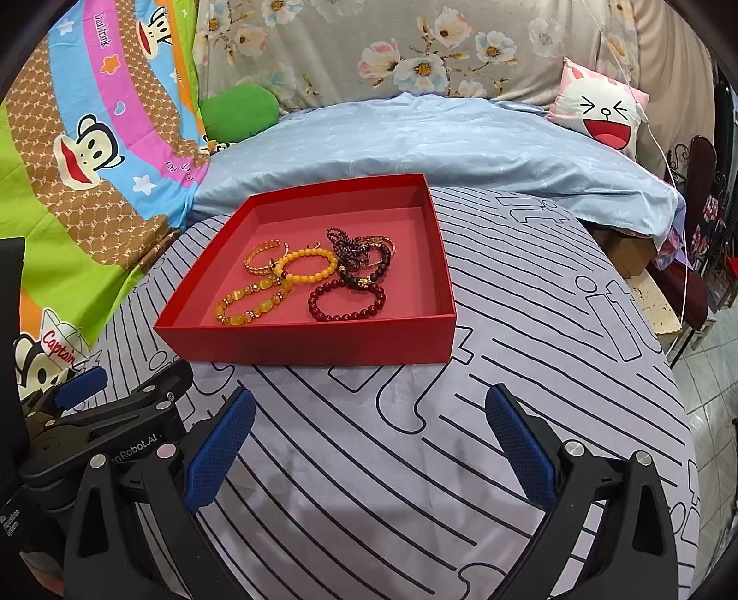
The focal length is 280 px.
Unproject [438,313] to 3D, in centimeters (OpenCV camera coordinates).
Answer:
(5.4, 0.2, 22.5)

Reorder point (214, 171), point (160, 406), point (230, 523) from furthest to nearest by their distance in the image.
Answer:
point (214, 171)
point (230, 523)
point (160, 406)

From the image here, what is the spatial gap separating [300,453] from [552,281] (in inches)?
10.15

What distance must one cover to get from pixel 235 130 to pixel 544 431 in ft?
3.917

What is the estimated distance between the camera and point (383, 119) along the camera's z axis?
713 millimetres

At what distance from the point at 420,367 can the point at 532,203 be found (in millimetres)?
318

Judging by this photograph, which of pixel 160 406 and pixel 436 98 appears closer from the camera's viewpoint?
pixel 160 406

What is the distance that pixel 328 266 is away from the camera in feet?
0.957

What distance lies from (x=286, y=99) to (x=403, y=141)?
84.4 cm

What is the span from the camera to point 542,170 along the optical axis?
410 mm

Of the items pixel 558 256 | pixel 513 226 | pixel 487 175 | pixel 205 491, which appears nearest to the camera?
pixel 205 491

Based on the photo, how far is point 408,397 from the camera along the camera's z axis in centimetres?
18.2

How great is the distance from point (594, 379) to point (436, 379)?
124 mm

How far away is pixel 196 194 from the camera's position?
0.491 meters

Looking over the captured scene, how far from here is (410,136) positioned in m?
0.529

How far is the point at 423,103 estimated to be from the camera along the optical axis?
84.2 cm

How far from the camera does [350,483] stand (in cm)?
14.8

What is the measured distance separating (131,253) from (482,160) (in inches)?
25.01

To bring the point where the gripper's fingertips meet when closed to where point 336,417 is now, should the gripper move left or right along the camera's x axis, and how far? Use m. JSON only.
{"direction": "left", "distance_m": 0.024}

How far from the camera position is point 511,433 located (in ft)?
0.270

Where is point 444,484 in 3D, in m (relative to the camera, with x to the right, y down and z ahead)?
(0.043, 0.101, 0.140)

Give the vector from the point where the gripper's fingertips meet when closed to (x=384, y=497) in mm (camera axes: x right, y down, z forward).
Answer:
(7, 71, 11)

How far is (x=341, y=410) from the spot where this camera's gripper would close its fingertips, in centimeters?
6.4

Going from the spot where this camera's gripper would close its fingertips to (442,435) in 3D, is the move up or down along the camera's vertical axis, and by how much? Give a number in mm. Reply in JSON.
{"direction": "down", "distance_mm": 41}

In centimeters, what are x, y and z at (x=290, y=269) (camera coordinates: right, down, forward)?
(-8.6, -4.4, 29.7)

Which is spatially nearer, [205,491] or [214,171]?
[205,491]

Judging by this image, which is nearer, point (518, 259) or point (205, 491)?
point (205, 491)
